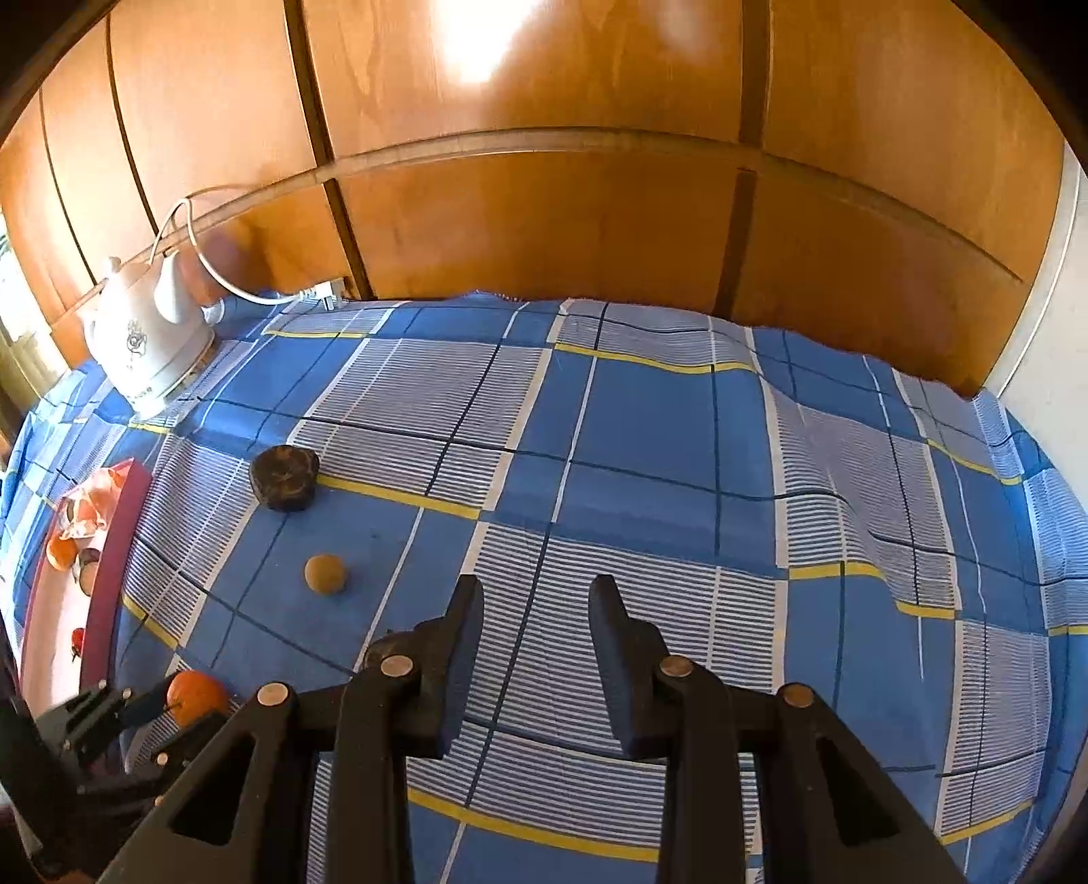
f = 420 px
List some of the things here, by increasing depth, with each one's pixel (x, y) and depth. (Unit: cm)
blue plaid tablecloth: [885, 541]; 20.3 cm
small brown ball: [324, 573]; 20.4 cm
white power plug: [332, 293]; 39.5 cm

